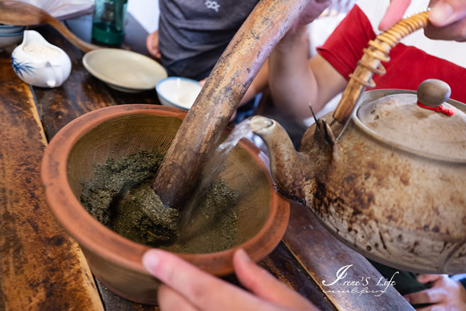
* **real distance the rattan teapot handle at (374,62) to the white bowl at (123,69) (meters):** 0.504
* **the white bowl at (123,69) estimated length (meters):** 0.151
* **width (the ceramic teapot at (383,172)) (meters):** 0.216
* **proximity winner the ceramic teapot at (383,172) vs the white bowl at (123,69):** ceramic teapot
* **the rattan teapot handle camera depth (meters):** 0.348
